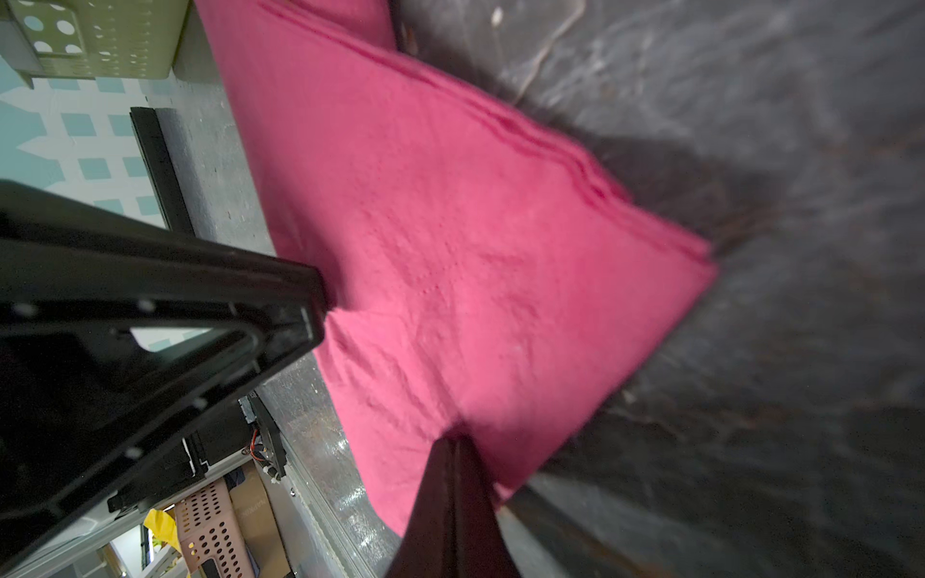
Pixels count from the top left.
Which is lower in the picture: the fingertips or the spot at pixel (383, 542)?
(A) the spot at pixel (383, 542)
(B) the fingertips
(A) the spot at pixel (383, 542)
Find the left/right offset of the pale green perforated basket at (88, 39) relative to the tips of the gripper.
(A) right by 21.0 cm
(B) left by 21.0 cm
(B) left by 21.0 cm
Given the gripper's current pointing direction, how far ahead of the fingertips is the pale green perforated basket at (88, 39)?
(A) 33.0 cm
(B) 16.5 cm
(B) 16.5 cm
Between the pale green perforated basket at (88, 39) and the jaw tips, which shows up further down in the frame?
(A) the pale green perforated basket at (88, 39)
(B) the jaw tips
(B) the jaw tips
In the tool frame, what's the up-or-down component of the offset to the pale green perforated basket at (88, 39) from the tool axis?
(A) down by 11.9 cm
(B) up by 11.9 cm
(B) up by 11.9 cm
